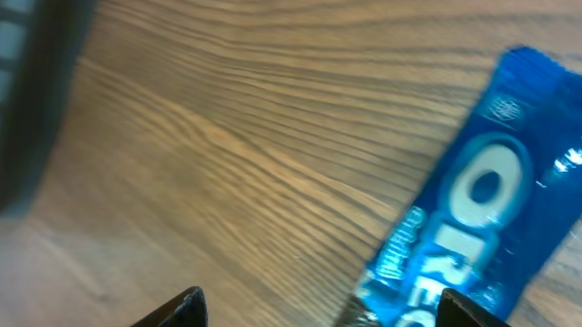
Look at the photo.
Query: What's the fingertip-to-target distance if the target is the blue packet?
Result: 0.109 m
